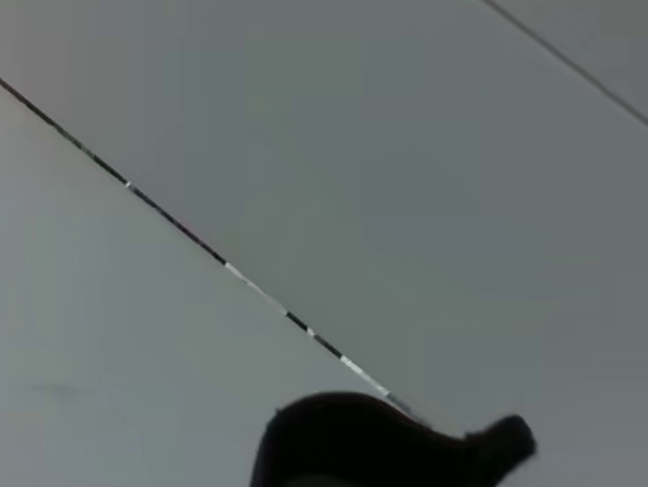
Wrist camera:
Depth of point (110, 99) from the viewer (mm)?
It's roughly 815 millimetres from the lens.
how far between point (289, 110) and point (587, 247)
Report lengths in mm.
About 200 millimetres, straight-line.
From where this photo was taken, how far away is point (287, 395) (mm)?
It's about 853 millimetres away.
Report the depth value at point (561, 139). Report lengths in mm.
Estimated at 591 millimetres.
More than 1700 millimetres between the camera and point (289, 110)? Return a boolean.
false
Please tell me the depth of point (587, 247) as seen from the camera. Report lengths in mm.
Looks like 632 millimetres.
